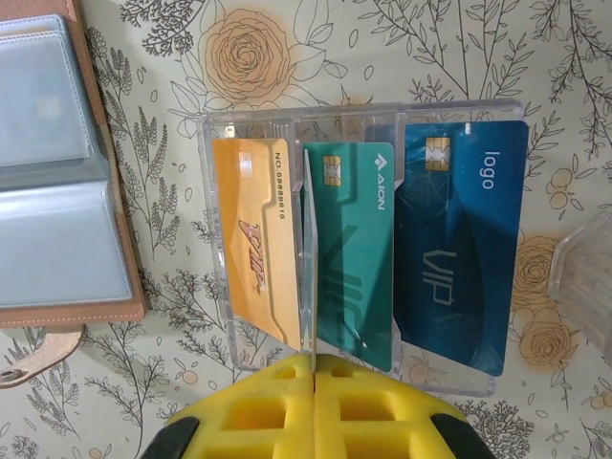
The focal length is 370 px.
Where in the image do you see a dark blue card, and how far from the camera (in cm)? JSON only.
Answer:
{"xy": [464, 240], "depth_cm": 12.4}

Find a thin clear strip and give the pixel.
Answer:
[307,258]

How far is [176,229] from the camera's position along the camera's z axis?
7.46 inches

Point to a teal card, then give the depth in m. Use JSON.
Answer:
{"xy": [349, 220], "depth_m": 0.137}

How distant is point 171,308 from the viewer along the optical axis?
0.202 meters

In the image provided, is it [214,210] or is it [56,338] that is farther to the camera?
[56,338]

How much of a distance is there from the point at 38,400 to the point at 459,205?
26.3 cm

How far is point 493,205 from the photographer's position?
115mm

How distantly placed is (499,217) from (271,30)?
12.2 cm

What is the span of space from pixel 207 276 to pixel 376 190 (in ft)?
0.361

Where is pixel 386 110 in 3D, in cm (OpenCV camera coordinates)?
(3.5, -5.4, 16.8)

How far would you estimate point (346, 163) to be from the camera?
0.132m

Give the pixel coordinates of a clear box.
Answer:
[363,113]

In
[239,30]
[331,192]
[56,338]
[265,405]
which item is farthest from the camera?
[56,338]

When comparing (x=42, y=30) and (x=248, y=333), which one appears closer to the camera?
(x=42, y=30)

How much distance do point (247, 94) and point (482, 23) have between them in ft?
0.346

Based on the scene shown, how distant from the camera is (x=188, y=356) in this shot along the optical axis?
210 millimetres

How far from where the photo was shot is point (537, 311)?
7.53 inches

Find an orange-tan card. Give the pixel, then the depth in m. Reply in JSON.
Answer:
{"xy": [256, 240], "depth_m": 0.157}

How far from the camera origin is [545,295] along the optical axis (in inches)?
7.42

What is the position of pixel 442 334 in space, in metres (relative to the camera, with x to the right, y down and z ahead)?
(0.049, 0.039, 0.138)

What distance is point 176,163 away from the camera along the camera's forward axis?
180 mm
